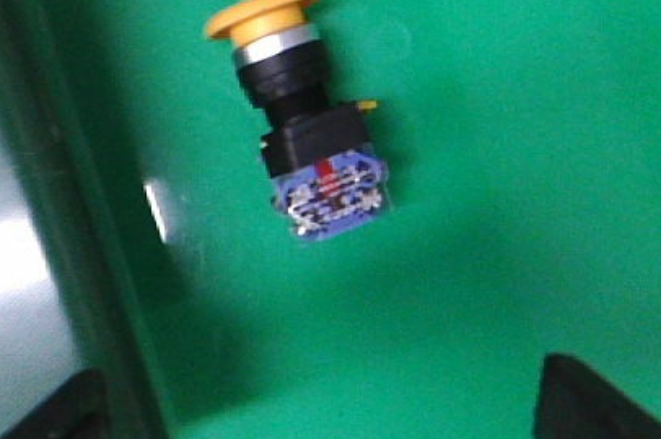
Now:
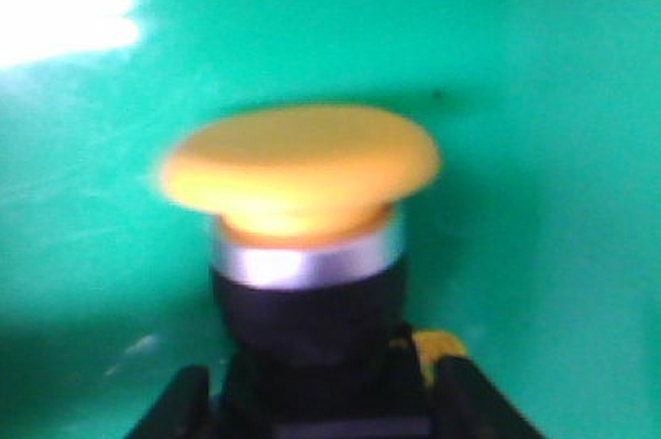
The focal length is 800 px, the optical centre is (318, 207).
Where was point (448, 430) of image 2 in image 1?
on the gripper
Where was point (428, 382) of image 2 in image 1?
on the gripper
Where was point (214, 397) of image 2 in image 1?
on the gripper
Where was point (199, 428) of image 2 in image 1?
on the gripper
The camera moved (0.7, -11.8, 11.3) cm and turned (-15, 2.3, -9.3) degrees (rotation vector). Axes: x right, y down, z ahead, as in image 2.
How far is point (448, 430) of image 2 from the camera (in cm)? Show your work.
Match in image 1: it moves with the camera, so can't triangulate
Estimated depth: about 9.9 cm
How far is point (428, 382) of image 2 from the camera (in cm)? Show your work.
Match in image 1: it moves with the camera, so can't triangulate
Estimated depth: about 11.4 cm
